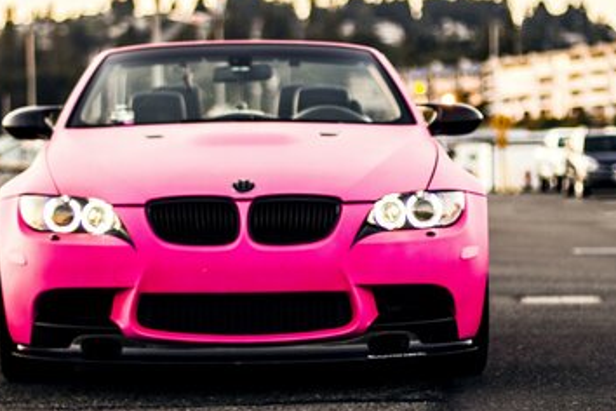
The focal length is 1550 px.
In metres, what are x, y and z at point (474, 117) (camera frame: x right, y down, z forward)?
(0.79, -0.42, 7.40)

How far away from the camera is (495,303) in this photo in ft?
32.6

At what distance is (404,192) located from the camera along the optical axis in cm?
612

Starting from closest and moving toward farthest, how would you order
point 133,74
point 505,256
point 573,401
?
point 573,401
point 133,74
point 505,256

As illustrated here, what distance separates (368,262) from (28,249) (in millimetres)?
1352

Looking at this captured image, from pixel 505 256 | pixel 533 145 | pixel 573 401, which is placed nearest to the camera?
pixel 573 401

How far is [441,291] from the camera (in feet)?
20.0

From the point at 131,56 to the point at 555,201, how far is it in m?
30.7

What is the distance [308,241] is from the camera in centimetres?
599

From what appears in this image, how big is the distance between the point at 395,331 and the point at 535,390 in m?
0.61

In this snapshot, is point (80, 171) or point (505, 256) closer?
point (80, 171)

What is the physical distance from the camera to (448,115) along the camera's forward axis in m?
7.36

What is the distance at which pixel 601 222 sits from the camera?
2384 centimetres

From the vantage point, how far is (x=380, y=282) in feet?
19.6

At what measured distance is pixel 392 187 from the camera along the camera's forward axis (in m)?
6.11

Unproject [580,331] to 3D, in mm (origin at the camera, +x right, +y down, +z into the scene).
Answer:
(1438, 666, 8184)

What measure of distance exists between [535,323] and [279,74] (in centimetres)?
223

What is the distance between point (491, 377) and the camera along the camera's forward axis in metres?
6.53

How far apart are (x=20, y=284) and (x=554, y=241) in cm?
1253

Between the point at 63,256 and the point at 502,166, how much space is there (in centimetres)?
4940

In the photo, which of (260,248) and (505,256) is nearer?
(260,248)

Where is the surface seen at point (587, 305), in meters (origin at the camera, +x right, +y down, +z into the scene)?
(1.75, 0.63, 9.68)
